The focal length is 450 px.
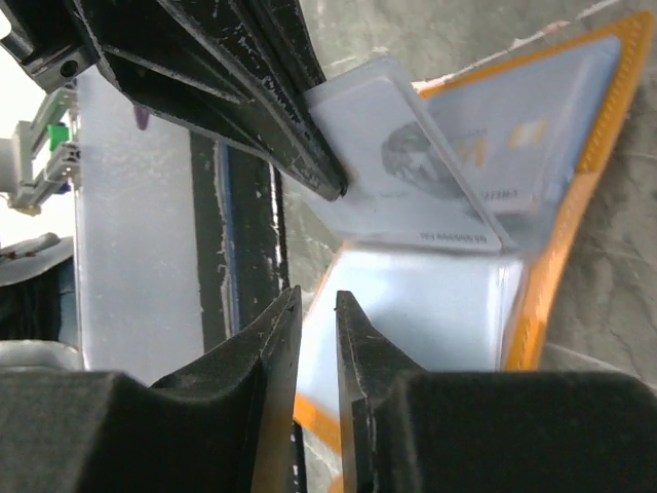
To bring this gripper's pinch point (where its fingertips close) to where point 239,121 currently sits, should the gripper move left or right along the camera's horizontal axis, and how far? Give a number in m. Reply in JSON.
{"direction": "left", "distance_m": 0.025}

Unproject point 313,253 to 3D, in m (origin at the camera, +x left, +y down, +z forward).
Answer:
(0.009, 0.004, 0.284)

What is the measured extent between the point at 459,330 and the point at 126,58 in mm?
124

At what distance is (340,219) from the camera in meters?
0.161

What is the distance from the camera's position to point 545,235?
0.114 m

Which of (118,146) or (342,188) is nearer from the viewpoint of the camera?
(342,188)

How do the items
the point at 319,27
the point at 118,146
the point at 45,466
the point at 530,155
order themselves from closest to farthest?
the point at 45,466
the point at 530,155
the point at 319,27
the point at 118,146

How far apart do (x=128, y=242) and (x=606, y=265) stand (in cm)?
50.0

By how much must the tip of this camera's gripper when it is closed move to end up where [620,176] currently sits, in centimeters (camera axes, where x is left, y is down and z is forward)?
(-10.9, -4.3, 0.8)

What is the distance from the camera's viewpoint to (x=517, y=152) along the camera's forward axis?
0.129 metres

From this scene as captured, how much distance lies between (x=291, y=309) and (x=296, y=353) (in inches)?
0.58

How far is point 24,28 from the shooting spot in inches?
4.87

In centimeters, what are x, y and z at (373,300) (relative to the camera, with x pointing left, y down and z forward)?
(-1.6, 1.9, 15.6)

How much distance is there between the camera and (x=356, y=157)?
4.94 inches

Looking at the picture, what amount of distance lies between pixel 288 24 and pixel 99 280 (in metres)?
0.602

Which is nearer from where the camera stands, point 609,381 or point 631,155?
point 609,381

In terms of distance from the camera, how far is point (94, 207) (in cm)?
63.6

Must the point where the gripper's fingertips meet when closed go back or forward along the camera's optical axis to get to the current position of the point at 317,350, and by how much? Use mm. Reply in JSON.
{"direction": "forward", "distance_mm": 19}

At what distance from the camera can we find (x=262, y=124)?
0.136 metres

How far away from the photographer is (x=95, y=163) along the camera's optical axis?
62.9 cm

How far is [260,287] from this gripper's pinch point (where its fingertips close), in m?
0.184

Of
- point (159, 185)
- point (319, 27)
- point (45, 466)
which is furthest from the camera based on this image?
point (159, 185)

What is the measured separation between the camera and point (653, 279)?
0.150m

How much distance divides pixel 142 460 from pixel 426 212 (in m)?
0.099

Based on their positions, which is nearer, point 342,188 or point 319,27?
point 342,188

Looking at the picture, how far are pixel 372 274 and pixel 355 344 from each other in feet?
0.222

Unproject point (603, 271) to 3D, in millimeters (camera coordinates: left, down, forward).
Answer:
(-101, 9, 162)
